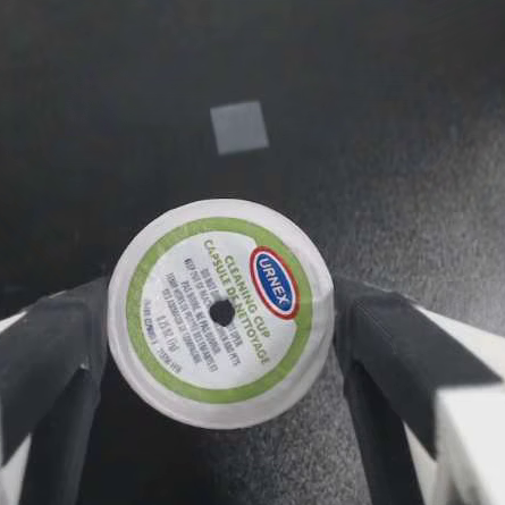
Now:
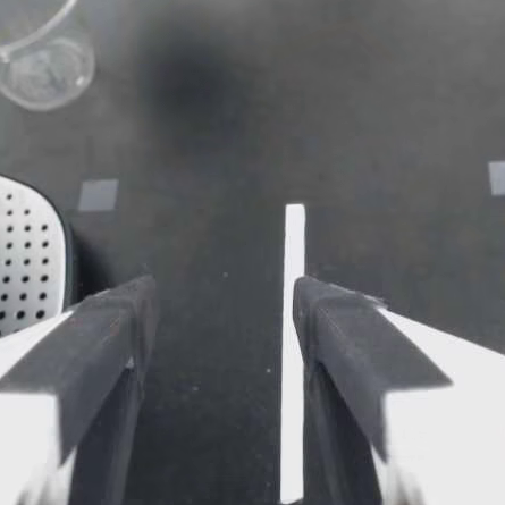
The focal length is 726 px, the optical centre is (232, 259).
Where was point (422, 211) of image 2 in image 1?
[130, 190]
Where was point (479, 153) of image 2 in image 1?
[199, 102]
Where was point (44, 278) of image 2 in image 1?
out of view
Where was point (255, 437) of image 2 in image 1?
out of view
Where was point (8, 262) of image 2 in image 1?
out of view
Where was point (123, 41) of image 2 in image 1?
out of view
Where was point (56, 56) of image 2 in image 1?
out of view
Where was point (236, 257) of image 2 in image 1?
out of view
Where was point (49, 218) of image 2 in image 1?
out of view
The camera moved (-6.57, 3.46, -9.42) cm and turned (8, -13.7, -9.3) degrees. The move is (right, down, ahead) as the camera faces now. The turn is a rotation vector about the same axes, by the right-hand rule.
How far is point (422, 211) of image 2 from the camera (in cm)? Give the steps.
Match in image 1: (130, 190)
Lens distortion: small
Corrected for the turn = (130, 190) rotated by (-8, 13.7, 9.3) degrees = (308, 290)
Shift in x = 308 - 422 = -114 px
Pixels from centre = 308 - 232 = 76 px
Depth = (focal length · move right - pixels from centre · move ahead) / shift = (726 · (-6.57) - 76 · (-9.42)) / (-114) = (-4769.82 - (-715.92)) / (-114) = -4053.9 / (-114) = 35.6 cm
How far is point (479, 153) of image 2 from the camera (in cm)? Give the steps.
Match in image 1: (199, 102)
Lens distortion: small
Corrected for the turn = (199, 102) rotated by (-8, 13.7, 9.3) degrees = (391, 214)
Shift in x = 391 - 479 = -88 px
Pixels from centre = 391 - 232 = 159 px
Depth = (focal length · move right - pixels from centre · move ahead) / shift = (726 · (-6.57) - 159 · (-9.42)) / (-88) = (-4769.82 - (-1497.78)) / (-88) = -3272.04 / (-88) = 37.2 cm
